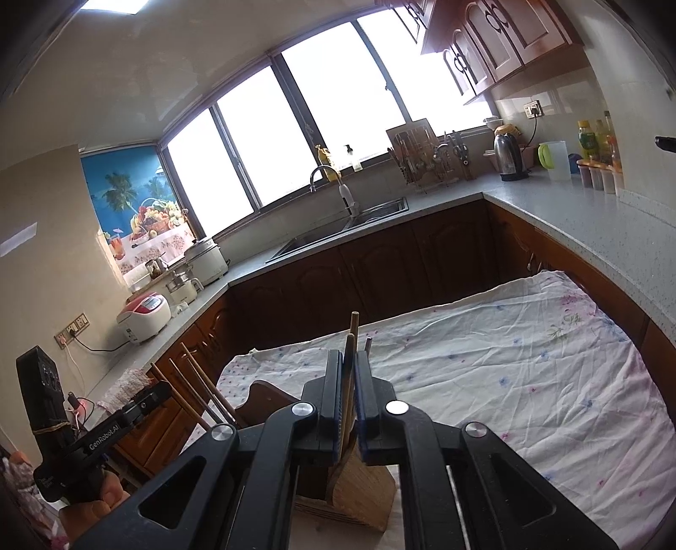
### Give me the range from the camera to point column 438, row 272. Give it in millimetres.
Roughly 1184 mm from the viewpoint.

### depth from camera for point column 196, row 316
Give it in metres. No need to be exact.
Estimated at 1.16 m.

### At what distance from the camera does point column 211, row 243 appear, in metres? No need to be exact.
Its depth is about 1.68 m.

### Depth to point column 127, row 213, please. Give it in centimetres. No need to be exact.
Somewhere near 140 cm.

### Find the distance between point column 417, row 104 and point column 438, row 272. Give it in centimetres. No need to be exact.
roughly 121 cm

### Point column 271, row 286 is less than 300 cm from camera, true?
yes

